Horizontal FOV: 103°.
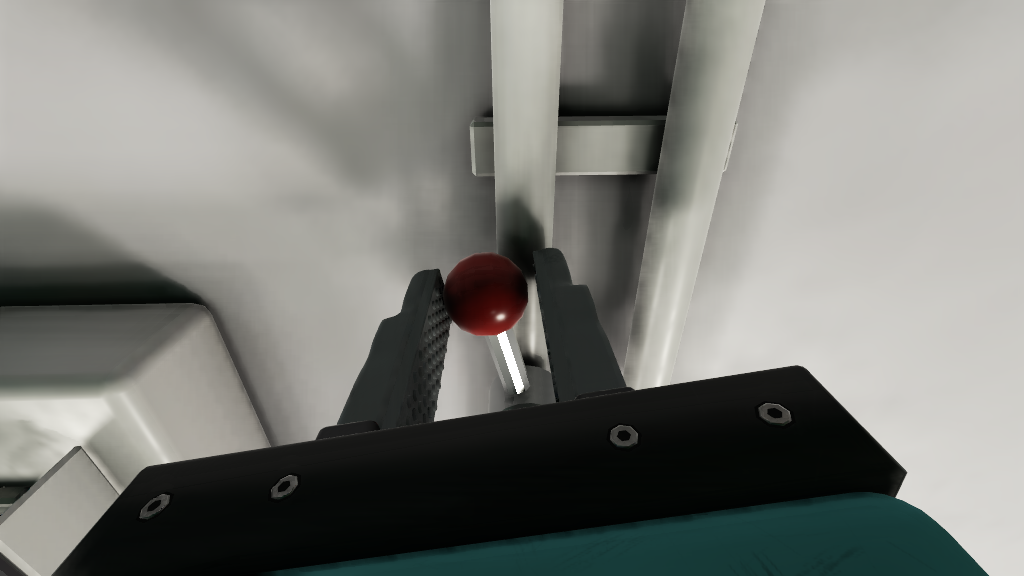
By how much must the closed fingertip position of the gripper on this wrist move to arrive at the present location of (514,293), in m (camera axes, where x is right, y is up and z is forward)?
(0.009, -0.004, -0.020)

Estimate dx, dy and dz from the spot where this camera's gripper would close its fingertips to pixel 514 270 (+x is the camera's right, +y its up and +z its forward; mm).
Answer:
(9, 4, -16)

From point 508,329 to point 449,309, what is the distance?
2.2 centimetres

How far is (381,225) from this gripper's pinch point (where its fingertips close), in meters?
0.06

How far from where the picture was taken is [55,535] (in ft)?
0.49

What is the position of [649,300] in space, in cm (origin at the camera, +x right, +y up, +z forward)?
(5.7, -0.5, 16.8)

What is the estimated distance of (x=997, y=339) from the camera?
225mm

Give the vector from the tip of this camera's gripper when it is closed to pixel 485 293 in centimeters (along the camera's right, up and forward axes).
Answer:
(-0.1, -0.4, -2.3)

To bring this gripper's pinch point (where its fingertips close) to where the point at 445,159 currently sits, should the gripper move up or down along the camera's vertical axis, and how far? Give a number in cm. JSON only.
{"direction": "up", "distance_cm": 5.1}

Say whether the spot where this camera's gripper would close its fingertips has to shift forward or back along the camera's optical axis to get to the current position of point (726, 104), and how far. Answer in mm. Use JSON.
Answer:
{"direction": "back", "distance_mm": 24}

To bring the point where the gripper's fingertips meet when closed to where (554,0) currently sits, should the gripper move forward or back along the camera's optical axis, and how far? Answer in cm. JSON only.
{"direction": "back", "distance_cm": 3.7}

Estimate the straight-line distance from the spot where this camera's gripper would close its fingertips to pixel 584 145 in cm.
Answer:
6.2

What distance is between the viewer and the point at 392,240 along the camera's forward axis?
0.19m

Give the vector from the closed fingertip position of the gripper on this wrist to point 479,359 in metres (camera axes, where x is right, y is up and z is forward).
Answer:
(-0.010, -0.041, 0.070)

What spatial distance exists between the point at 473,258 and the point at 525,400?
0.197 feet

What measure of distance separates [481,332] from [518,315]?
0.01 metres

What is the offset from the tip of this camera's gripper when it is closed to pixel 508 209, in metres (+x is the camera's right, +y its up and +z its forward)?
(0.007, 0.026, -0.007)

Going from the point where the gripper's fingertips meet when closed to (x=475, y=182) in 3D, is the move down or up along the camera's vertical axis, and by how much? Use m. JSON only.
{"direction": "up", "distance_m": 0.043}

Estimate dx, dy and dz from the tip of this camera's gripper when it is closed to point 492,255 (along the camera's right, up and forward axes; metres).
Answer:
(0.001, 0.009, -0.015)

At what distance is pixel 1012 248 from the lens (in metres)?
0.20
